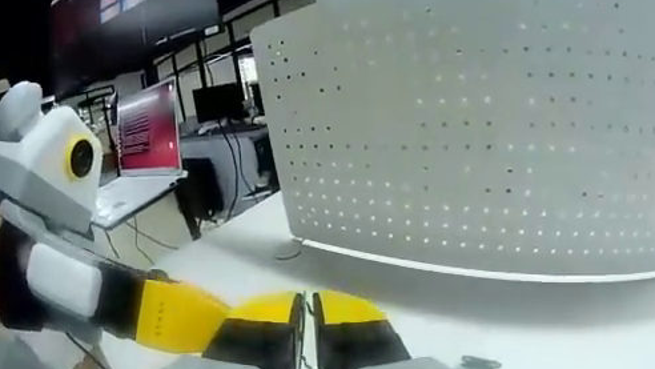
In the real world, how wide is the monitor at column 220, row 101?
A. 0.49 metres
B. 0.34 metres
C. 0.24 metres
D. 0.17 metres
B
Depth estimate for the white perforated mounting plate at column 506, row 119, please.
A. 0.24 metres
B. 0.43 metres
A
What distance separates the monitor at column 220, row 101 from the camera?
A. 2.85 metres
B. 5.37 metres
A
